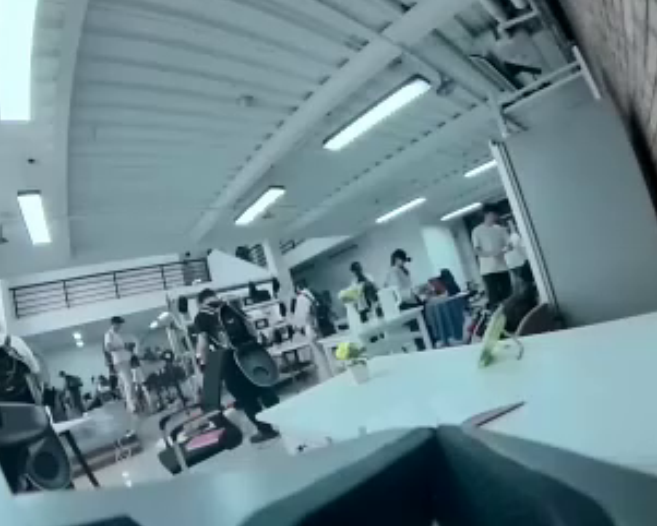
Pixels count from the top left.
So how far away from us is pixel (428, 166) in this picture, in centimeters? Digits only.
514.1
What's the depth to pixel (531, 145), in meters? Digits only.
1.196
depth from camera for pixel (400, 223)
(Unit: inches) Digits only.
205.4
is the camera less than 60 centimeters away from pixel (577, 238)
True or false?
false
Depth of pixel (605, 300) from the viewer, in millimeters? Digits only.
1022
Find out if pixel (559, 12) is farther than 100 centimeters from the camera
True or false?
true
